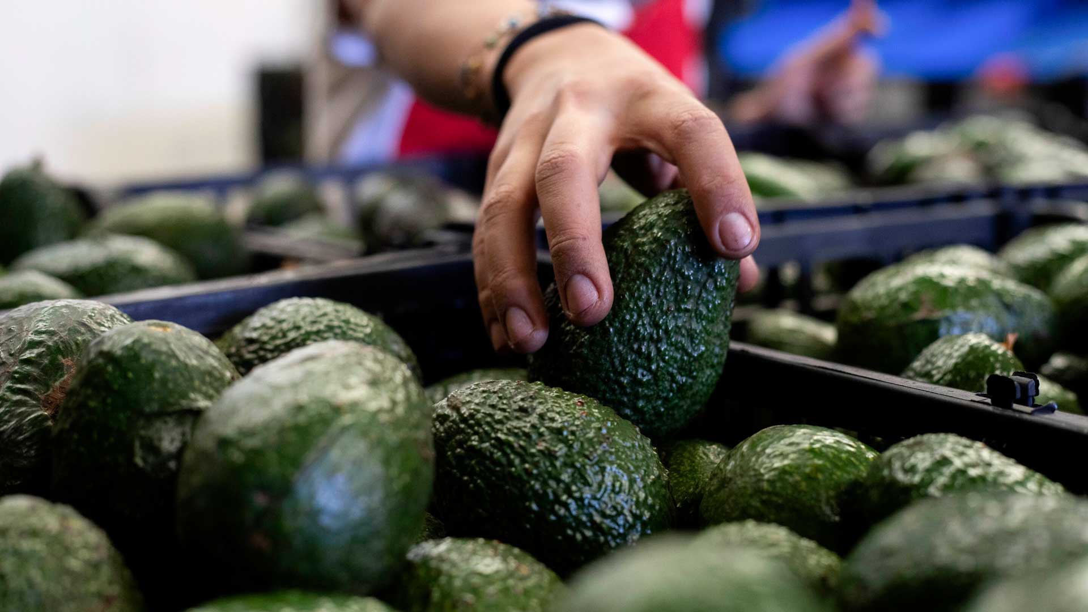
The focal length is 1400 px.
Q: Camera distance of the dark green avocado at pixel column 310, row 472? (in millimeters)
A: 419 mm.
Q: Taking depth into account, what's the distance between the black plastic clip at pixel column 1016, row 393 and the green avocado with pale speckles at pixel column 649, row 321? (in millimeters)
A: 140 mm.
Q: Can you tell if the green avocado with pale speckles at pixel column 649, row 321 is closer to the camera than the avocado at pixel column 135, row 432?
A: No.
Q: Range to the black plastic clip? (in millimeters)
A: 506 mm.
